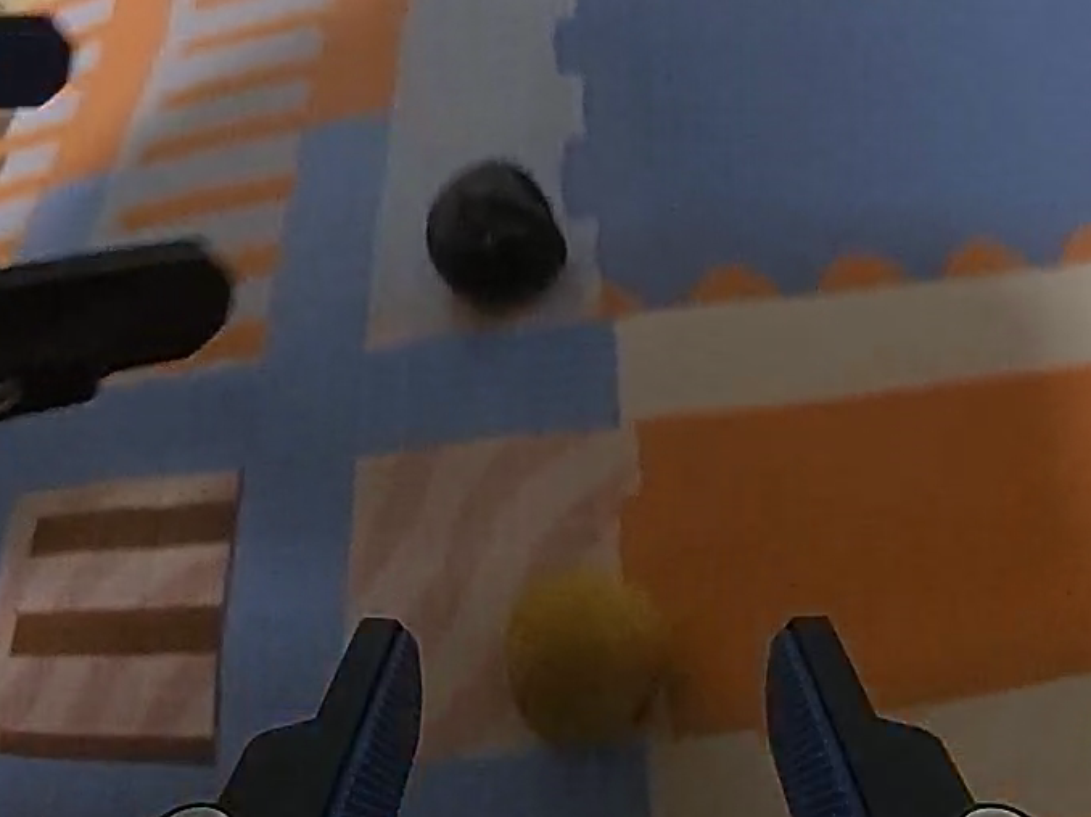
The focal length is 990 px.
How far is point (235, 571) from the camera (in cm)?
18.2
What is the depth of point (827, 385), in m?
0.189
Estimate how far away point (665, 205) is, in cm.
22.1
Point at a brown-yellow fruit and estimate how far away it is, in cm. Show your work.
Location: (581, 631)
Endpoints: (587, 568), (587, 747)
Size in pixels = 747 − 568 = 179 px
Actual size ≈ 2.8 cm
Depth = focal length × actual size / size in pixels = 990 × 2.8 / 179 = 15.5 cm
